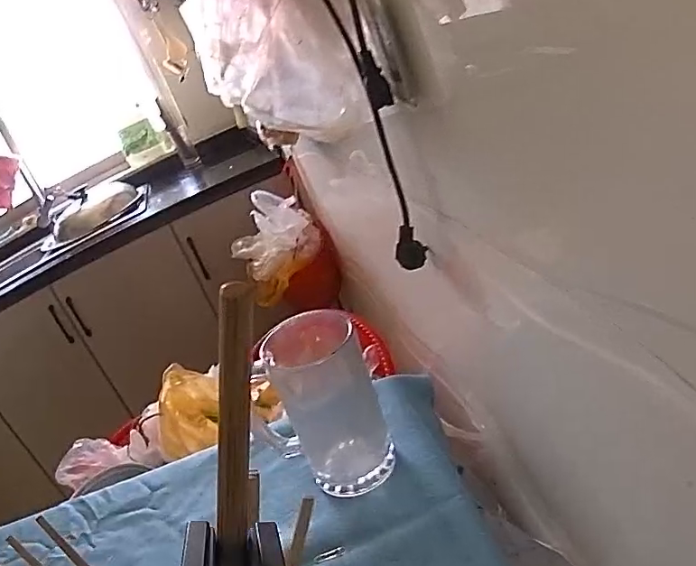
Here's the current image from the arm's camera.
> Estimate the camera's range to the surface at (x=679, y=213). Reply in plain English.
Measured from the camera, the surface at (x=679, y=213) is 25.1 cm away.
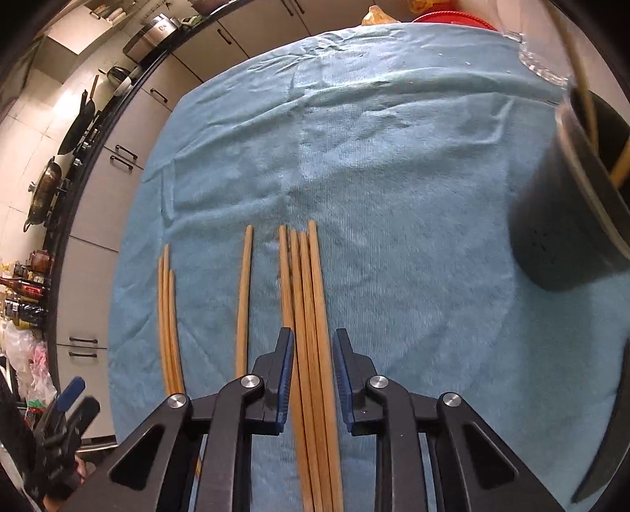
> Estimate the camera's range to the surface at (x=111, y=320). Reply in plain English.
Measured from the camera, the surface at (x=111, y=320) is 26.3 cm away.
